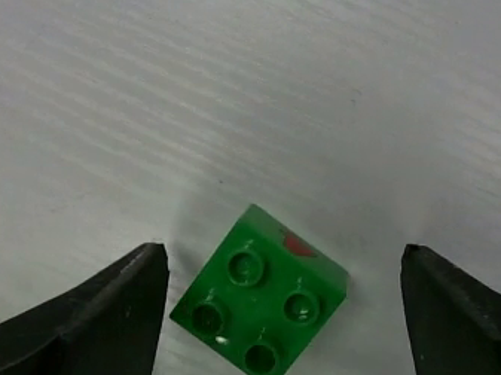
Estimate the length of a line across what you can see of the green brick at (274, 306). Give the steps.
Physical size ≈ 3.1 cm
Endpoints: (209, 259), (314, 335)
Apparent size = sqrt((314 - 209)^2 + (335 - 259)^2) = 130 px
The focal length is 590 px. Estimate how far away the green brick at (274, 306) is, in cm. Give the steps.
Distance = focal length * physical size / apparent size = 590 * 3.1 / 130 = 14.1 cm
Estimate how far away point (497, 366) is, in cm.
8.2
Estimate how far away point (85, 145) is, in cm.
15.7
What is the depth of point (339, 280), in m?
0.145
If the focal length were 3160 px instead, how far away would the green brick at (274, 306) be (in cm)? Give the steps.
Distance = focal length * physical size / apparent size = 3160 * 3.1 / 130 = 75.4 cm
